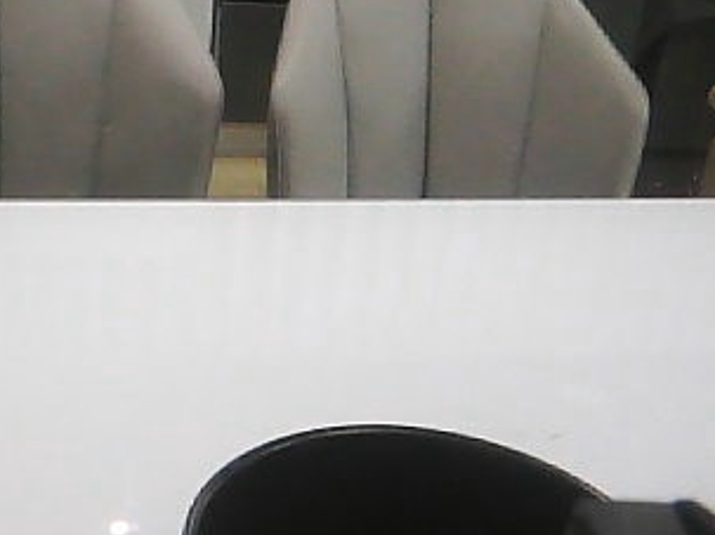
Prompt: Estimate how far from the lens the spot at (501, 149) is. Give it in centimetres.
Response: 148.0 centimetres

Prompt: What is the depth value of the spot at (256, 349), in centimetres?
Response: 71.5 centimetres

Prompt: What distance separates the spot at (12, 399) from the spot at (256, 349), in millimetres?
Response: 157 millimetres

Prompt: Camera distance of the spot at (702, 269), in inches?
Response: 36.8 inches

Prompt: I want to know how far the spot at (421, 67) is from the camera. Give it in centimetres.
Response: 146.1 centimetres

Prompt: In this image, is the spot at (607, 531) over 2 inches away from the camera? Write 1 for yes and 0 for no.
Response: 1

